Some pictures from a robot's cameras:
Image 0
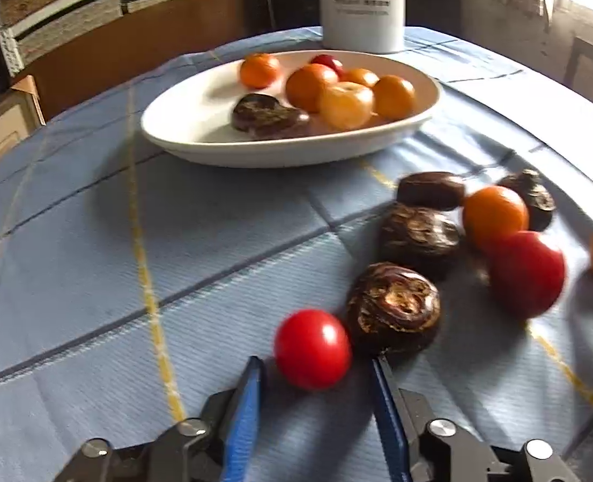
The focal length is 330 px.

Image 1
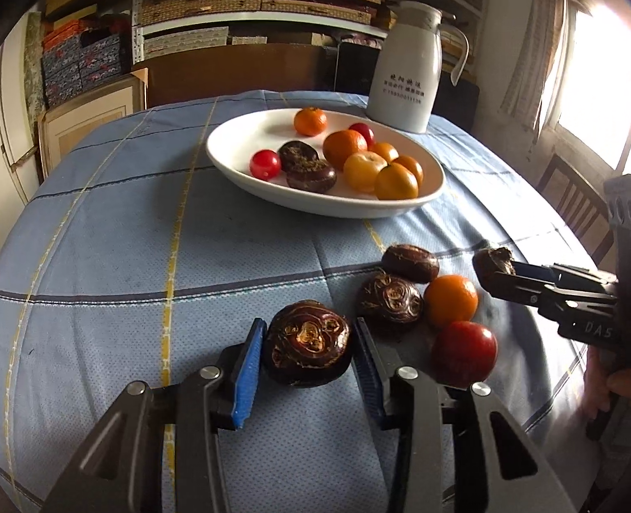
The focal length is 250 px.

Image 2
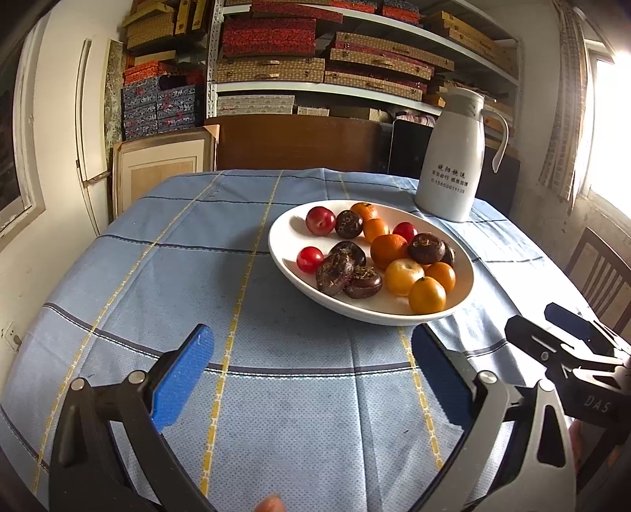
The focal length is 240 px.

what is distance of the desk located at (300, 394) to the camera About 16.2 cm.
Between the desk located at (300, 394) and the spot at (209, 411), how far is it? About 7.0 cm, straight-line.
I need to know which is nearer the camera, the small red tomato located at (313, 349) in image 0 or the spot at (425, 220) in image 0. The small red tomato located at (313, 349) in image 0 is nearer.
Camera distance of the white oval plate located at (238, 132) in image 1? Maybe 26.9 cm.
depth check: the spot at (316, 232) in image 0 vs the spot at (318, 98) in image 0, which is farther That would be the spot at (318, 98) in image 0.
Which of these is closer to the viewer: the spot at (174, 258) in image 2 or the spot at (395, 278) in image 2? The nearer one is the spot at (395, 278) in image 2.
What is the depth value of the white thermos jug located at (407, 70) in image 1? It's about 36.4 cm away.
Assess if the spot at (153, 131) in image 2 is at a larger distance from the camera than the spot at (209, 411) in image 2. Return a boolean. True
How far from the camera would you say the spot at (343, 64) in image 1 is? Around 91.5 cm.
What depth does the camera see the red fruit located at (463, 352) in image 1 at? Somewhere near 10.7 cm.
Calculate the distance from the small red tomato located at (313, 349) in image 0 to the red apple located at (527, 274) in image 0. Roughly 9.4 cm.
